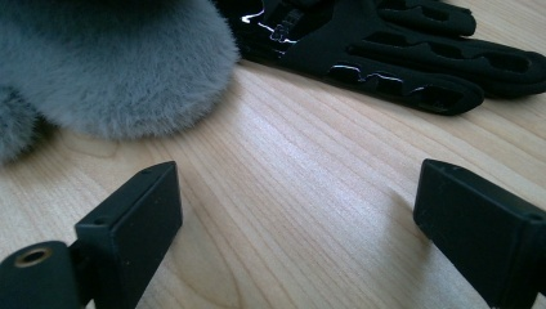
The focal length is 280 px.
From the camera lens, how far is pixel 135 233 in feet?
0.20

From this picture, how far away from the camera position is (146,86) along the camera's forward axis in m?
0.11

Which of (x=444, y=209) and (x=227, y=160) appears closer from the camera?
(x=444, y=209)

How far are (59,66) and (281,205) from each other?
0.10m

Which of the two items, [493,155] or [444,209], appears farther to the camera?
[493,155]

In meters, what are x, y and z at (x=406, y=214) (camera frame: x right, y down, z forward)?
(0.050, 0.022, 0.103)

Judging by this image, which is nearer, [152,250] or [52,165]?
[152,250]

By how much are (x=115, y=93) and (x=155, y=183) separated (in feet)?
0.17

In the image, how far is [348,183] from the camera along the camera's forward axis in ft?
0.36

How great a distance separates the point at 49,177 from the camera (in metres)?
0.11

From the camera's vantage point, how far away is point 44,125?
0.398ft

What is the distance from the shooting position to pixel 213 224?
102 millimetres

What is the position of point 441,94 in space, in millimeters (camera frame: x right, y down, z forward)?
(71, -25, 118)

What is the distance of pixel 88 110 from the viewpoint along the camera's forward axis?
0.340 ft

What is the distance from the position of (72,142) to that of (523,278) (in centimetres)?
15.2

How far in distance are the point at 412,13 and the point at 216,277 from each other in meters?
0.14

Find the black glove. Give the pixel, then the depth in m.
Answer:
(386, 44), 0.124 m

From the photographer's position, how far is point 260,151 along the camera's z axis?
0.12 meters
